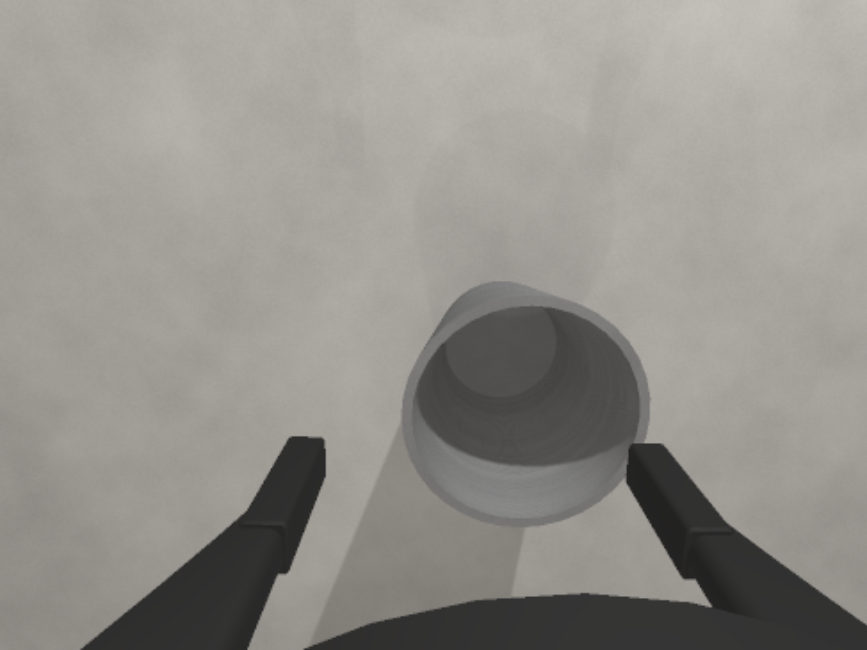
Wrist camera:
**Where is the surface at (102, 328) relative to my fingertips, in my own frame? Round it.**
14 centimetres left, 1 centimetre up and 10 centimetres forward in the hand's frame.

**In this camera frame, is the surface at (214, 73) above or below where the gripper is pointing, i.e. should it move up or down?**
Up.

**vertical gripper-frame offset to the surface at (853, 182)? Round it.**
Target offset 6 centimetres up.

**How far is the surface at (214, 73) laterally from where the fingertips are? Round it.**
9 centimetres left, more or less.

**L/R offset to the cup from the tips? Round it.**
Roughly 2 centimetres right for the cup.

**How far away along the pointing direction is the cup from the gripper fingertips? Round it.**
9 centimetres ahead.

